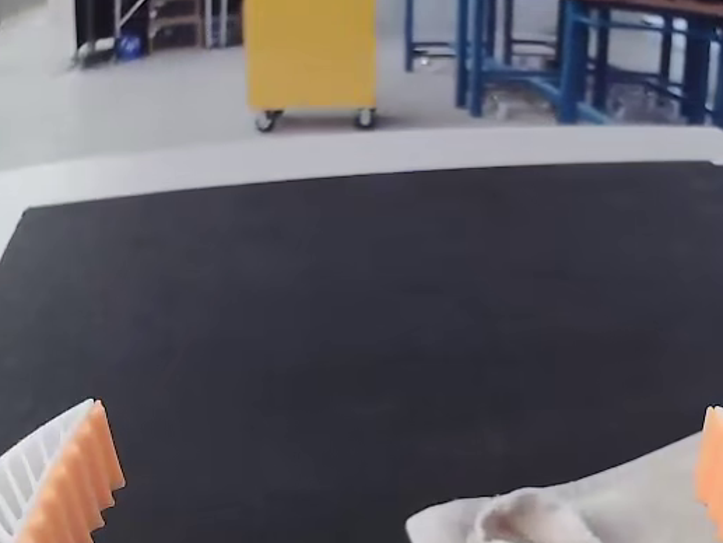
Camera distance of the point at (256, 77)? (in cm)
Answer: That's 399.0 centimeters.
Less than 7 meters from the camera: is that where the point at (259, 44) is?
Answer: Yes
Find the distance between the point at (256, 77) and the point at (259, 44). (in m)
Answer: Roughly 0.188 meters in a straight line.
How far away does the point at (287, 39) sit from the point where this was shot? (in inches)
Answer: The depth is 153.9 inches.
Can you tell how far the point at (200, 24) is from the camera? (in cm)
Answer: Approximately 658.2 centimeters.
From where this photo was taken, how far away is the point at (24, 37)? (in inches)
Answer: It's roughly 290.0 inches from the lens.
